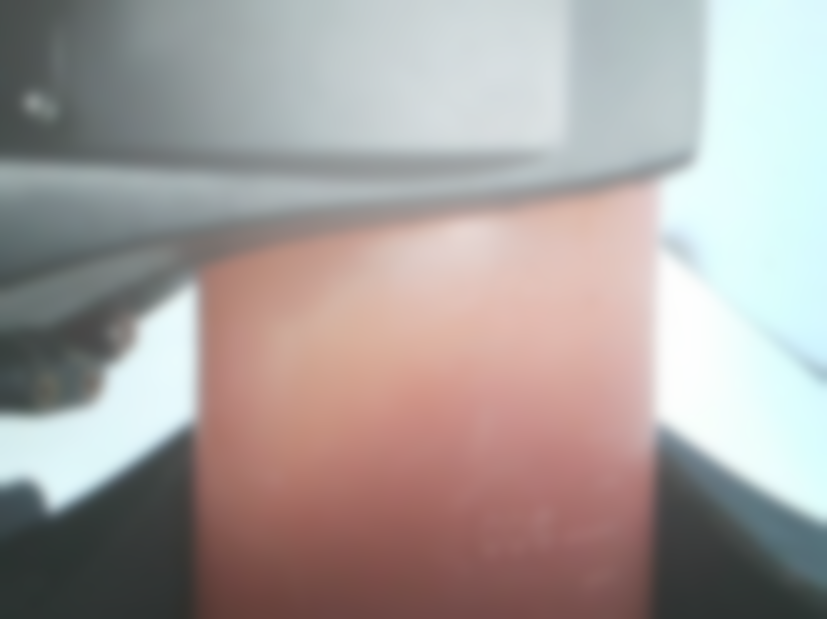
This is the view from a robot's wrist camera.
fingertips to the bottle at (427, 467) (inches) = 1.8
